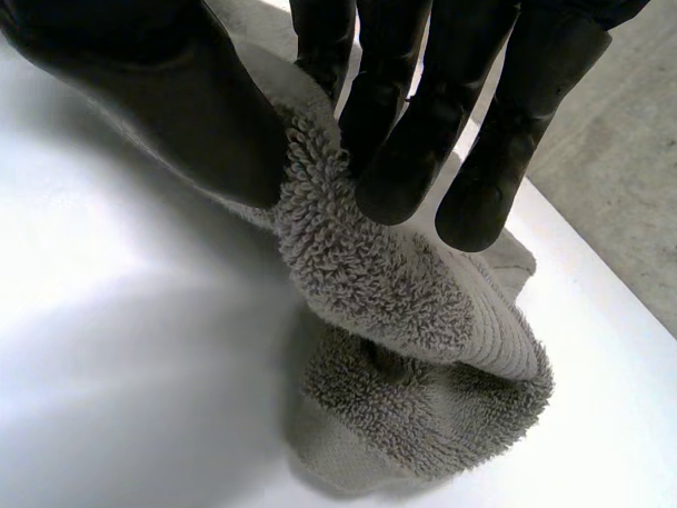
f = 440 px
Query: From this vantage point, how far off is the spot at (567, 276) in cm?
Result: Looks like 49.3 centimeters.
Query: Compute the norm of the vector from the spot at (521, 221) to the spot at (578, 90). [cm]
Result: The distance is about 23.6 centimeters.
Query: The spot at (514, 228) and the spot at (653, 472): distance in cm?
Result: Straight line: 26.3 centimeters.
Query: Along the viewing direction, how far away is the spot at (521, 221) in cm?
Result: Its depth is about 52.9 centimeters.
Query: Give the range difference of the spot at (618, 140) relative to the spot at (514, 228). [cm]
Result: Around 8.2 centimeters deeper.
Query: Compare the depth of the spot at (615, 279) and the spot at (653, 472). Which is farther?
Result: I'd go with the spot at (615, 279).
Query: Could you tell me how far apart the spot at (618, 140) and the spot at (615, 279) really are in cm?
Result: I'd say 18.5 centimeters.
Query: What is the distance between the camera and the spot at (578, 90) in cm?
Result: That's 61.1 centimeters.
